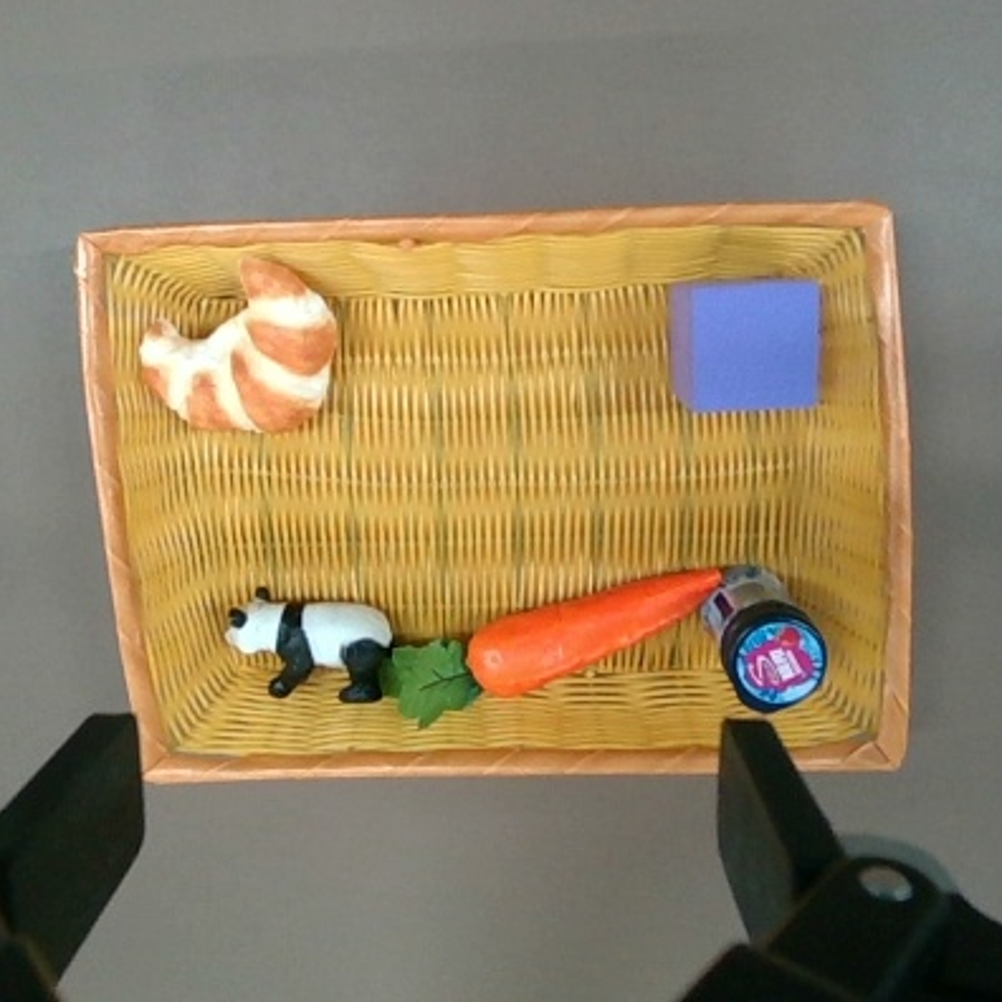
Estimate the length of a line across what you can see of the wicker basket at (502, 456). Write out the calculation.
Real size ≈ 39.9 cm
Edges: (101, 508), (908, 483)
Apparent size = sqrt((908 - 101)^2 + (508 - 483)^2) = 807 px
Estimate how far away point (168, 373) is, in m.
0.50
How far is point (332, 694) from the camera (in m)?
0.54
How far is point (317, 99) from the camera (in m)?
0.53
